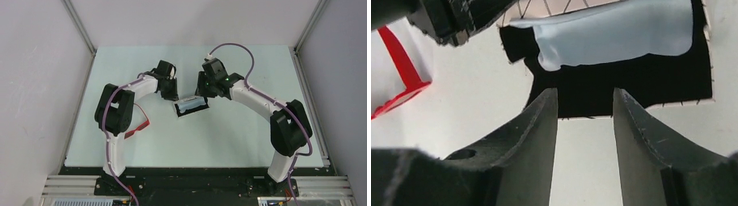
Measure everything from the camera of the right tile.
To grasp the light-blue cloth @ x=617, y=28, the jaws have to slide right.
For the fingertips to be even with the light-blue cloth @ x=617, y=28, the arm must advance 89 millimeters.
